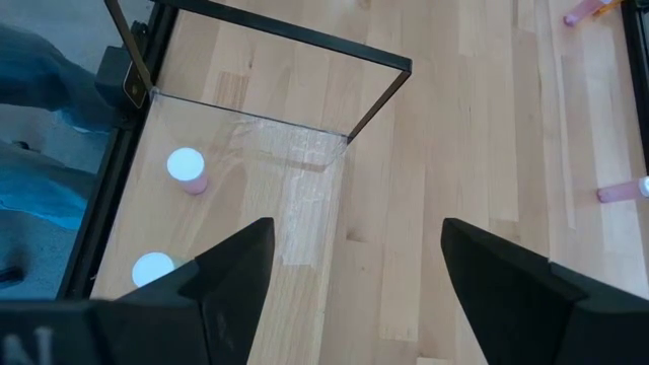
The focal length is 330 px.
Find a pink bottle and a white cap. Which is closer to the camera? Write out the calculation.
Pink bottle: at (630, 191), depth: about 43.8 cm
White cap: at (186, 162), depth: about 24.8 cm
Compare the depths: 24.8 < 43.8
Answer: white cap
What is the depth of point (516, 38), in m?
0.519
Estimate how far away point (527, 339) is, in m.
0.069
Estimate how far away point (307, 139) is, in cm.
34.4
